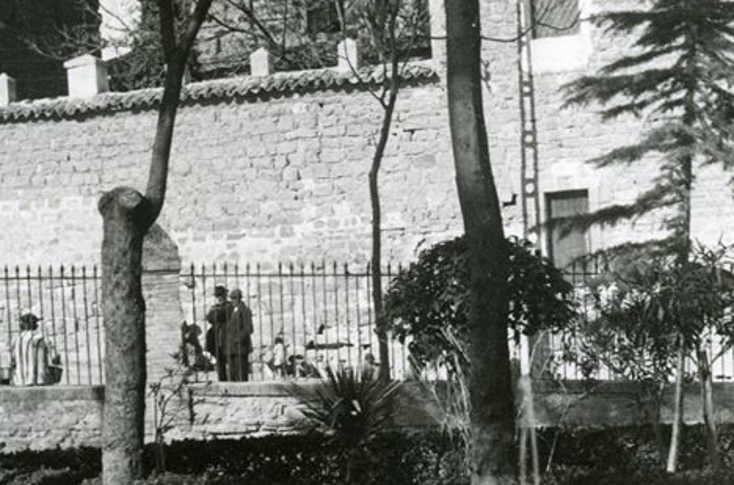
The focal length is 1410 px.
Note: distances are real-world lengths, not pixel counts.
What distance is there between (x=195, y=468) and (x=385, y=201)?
10.6 metres

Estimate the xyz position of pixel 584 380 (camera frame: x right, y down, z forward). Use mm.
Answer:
(2357, 1501, 15438)

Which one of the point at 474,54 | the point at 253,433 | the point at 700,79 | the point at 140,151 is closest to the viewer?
the point at 474,54

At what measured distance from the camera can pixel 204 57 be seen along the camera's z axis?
105 feet

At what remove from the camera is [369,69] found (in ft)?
77.7

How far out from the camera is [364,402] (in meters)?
13.1

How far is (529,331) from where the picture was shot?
12.2 metres

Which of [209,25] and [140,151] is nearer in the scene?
[140,151]

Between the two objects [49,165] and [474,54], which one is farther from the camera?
[49,165]

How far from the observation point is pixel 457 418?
12.3 meters

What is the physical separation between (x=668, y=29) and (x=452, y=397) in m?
8.95

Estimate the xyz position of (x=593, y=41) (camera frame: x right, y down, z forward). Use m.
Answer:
(3.46, -3.07, 21.78)

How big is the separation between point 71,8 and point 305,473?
26.0 m

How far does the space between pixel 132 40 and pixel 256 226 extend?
7.86 m

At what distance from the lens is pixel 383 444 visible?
1357 centimetres

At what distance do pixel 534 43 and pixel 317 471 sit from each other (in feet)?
35.6

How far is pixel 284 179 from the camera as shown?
952 inches

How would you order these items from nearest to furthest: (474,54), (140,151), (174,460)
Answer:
(474,54), (174,460), (140,151)

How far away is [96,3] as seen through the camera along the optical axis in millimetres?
36425

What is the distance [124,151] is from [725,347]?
49.8 feet

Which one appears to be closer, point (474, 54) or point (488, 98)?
point (474, 54)

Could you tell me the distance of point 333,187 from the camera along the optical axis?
23896mm

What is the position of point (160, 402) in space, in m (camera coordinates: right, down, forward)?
(-2.19, 1.70, 14.91)
